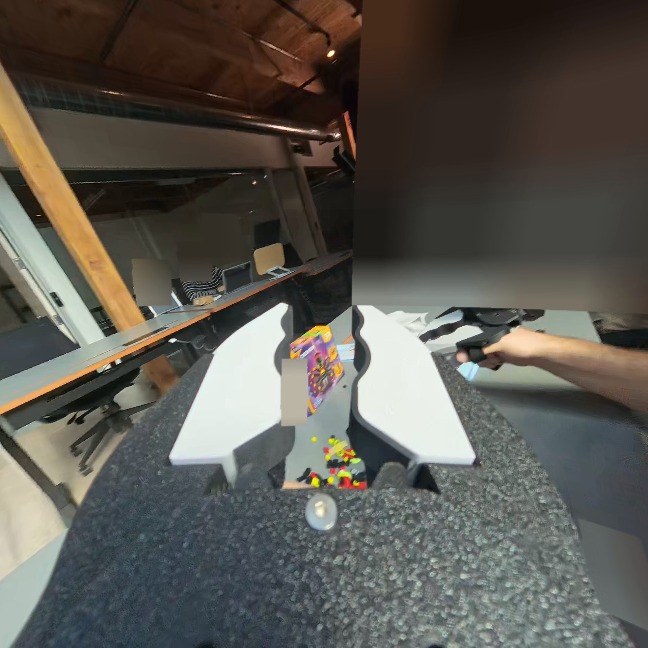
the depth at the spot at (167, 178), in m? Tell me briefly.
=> About 3.89 metres from the camera.
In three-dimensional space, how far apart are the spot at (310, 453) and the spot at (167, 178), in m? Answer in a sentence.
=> It's about 4.68 metres.
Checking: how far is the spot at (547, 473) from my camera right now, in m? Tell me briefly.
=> About 0.35 metres from the camera.
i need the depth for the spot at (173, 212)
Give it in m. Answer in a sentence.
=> I'd estimate 3.96 metres.
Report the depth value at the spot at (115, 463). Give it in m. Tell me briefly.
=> Estimated at 0.06 metres.
